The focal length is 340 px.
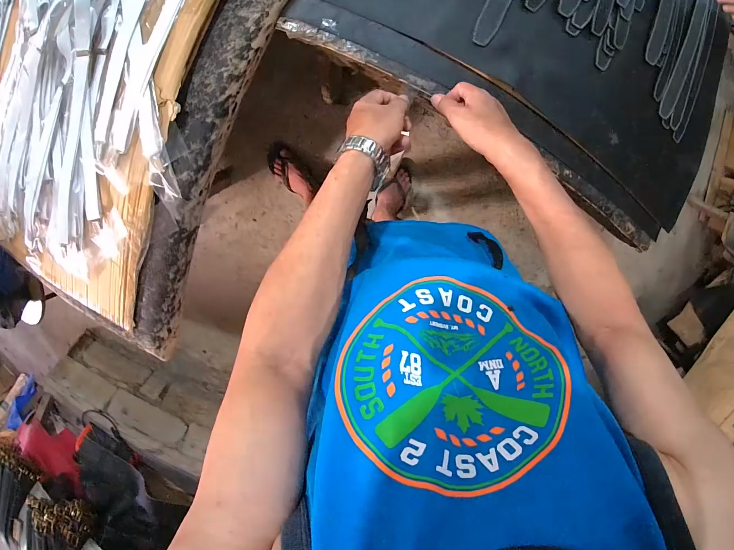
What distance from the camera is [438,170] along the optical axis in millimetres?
1159

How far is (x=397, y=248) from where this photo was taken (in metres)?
0.466

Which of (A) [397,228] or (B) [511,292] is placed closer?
(B) [511,292]

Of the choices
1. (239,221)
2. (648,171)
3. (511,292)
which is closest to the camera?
(511,292)

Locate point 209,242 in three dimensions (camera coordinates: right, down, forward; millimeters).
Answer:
(-642, -128, 1271)

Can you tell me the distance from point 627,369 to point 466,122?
0.303 metres

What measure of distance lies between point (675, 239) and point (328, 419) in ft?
7.023

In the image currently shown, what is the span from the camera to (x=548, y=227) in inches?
12.58

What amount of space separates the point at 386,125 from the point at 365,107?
41mm

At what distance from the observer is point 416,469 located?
18.4 cm

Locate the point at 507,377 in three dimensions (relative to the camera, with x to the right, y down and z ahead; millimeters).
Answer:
(111, 83, 247)

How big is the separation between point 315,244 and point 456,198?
1.000 metres

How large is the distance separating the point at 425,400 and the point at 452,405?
2.0 cm

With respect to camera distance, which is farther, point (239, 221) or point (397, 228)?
point (239, 221)

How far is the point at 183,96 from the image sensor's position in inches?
14.55

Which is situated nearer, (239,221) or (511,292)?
(511,292)

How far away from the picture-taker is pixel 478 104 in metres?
0.330

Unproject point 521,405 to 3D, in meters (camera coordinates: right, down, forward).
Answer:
(0.112, 0.097, 0.218)

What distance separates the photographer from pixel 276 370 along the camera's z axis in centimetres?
28.3

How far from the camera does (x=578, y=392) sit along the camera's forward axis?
0.654 ft

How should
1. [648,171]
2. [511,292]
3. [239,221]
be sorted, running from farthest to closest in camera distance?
[239,221], [648,171], [511,292]

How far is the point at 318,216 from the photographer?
326mm

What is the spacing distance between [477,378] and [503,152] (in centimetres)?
23.1
